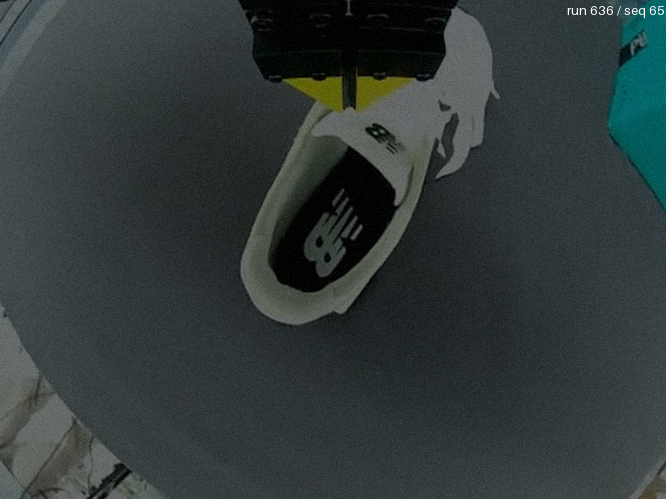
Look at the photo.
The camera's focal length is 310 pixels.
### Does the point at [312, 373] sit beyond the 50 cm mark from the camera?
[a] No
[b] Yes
[a] No

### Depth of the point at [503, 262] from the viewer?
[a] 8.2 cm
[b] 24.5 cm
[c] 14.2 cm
[b] 24.5 cm

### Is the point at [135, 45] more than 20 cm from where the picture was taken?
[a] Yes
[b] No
[a] Yes

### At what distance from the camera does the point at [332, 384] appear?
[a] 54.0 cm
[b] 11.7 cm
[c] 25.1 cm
[c] 25.1 cm

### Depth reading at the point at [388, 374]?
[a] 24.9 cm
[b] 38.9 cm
[a] 24.9 cm

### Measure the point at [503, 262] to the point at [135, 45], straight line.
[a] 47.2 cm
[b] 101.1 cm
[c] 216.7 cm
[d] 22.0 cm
[a] 47.2 cm

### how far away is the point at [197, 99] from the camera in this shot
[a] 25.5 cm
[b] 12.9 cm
[a] 25.5 cm

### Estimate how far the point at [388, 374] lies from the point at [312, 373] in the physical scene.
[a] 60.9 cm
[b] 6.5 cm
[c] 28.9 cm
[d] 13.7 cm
[b] 6.5 cm

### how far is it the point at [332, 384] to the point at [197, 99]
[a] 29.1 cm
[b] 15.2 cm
[a] 29.1 cm

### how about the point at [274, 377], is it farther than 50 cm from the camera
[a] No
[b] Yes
[a] No

